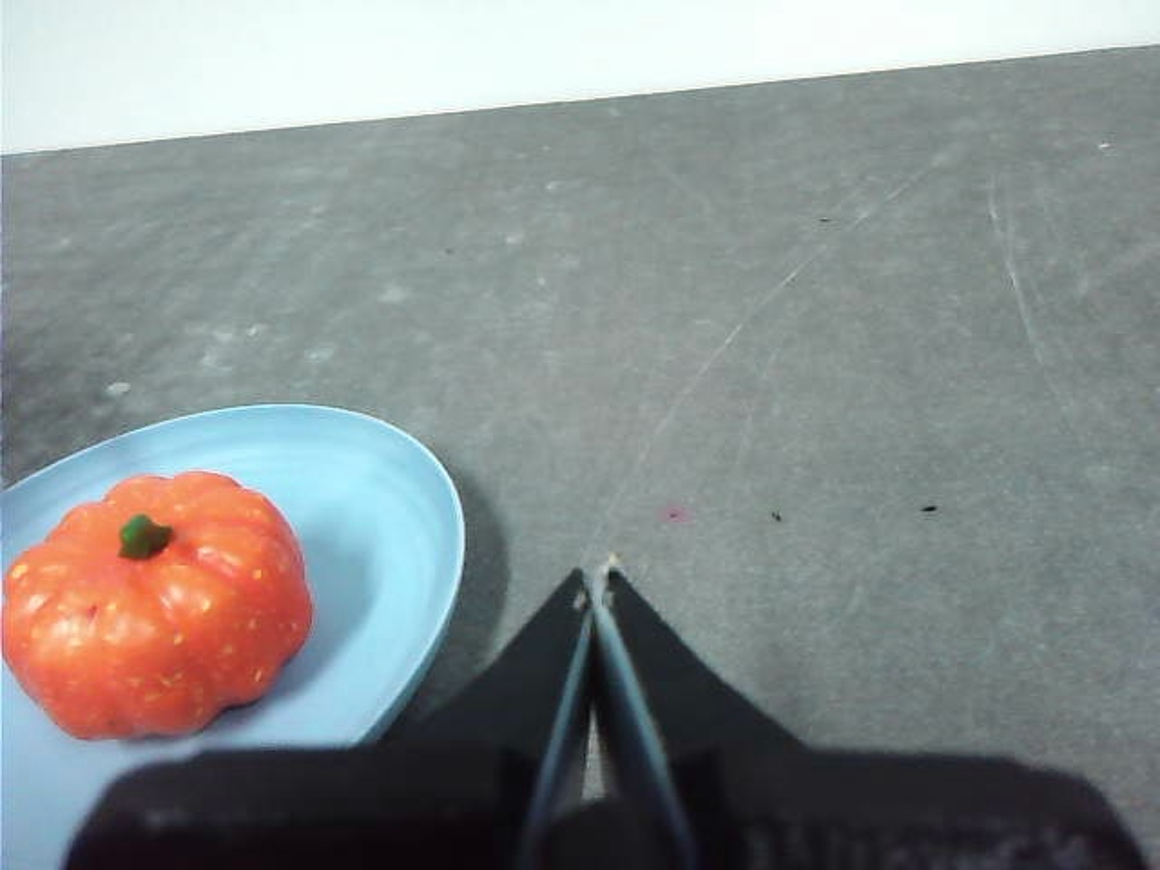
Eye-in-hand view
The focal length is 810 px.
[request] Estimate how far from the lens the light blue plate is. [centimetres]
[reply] 30.8 cm
